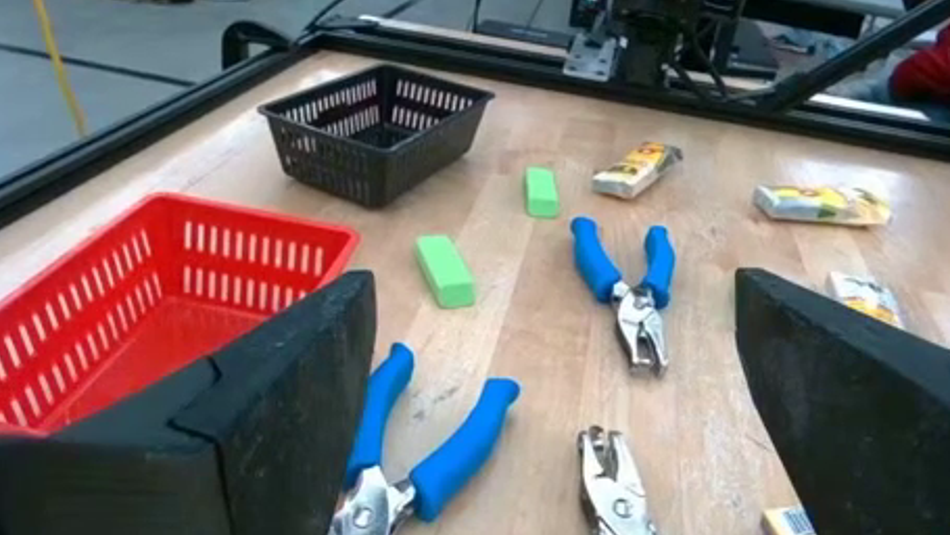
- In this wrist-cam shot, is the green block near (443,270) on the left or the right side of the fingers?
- Left.
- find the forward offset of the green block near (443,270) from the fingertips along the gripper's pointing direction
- 25.5 cm.
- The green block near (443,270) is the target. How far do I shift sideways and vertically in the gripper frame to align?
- Left by 3.6 cm / down by 13.0 cm.
